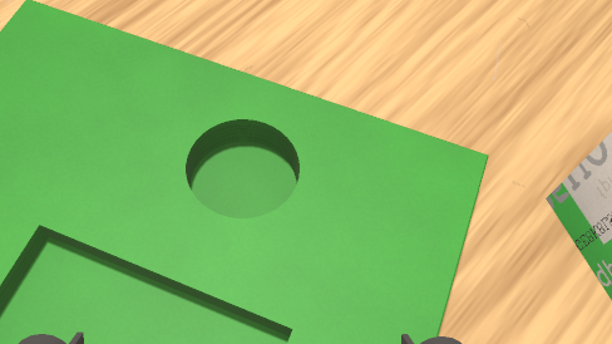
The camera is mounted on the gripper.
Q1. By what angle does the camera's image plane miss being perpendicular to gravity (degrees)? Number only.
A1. 30

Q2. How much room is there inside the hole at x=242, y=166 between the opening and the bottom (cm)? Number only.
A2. 1.2

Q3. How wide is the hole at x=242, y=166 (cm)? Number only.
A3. 3.2

